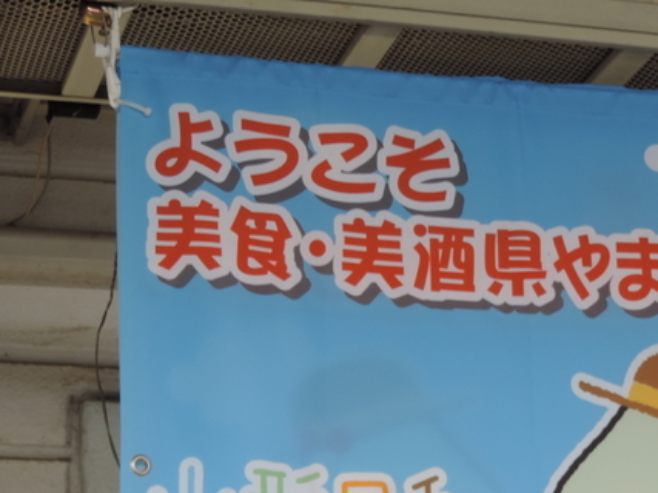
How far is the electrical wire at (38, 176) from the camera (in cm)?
540.9
